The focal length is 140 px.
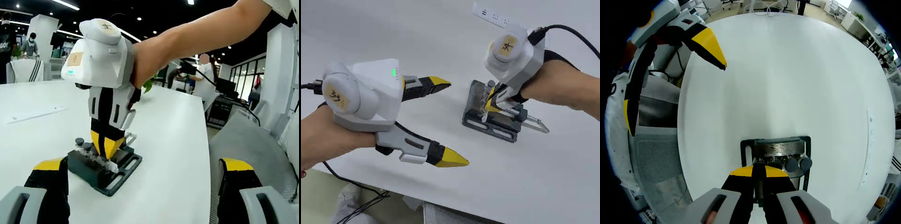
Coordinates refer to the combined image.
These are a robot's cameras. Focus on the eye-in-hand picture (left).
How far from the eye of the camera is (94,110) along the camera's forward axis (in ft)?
0.686

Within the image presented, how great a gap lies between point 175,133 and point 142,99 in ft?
1.736

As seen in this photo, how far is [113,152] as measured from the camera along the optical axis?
0.216 m

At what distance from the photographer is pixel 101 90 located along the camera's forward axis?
19.6cm

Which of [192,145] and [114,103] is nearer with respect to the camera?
[114,103]

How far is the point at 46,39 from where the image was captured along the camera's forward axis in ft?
11.568

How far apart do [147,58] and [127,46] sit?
32 mm

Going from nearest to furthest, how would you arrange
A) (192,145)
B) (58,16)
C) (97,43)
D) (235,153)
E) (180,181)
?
(97,43)
(180,181)
(235,153)
(192,145)
(58,16)

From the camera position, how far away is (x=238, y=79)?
4591 millimetres

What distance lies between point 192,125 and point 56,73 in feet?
10.079

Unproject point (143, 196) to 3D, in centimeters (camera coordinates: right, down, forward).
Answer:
(-0.9, 16.1, 23.0)

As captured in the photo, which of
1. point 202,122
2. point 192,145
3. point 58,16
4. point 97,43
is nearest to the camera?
point 97,43

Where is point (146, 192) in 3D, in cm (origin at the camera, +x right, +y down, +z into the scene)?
(-0.3, 16.0, 24.1)

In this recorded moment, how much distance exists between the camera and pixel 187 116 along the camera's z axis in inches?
33.44

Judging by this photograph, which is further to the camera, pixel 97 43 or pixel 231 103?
pixel 231 103

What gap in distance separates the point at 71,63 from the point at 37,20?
18.707 feet

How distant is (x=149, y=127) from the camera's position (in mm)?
568

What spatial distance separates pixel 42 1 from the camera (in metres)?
2.234

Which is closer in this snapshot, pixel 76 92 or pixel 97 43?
pixel 97 43

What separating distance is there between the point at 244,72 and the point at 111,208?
5550 mm

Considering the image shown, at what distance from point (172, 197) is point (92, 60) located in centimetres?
27.3

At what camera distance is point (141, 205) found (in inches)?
8.19

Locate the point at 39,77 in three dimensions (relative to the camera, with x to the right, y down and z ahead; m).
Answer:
(-0.911, -0.264, 0.856)
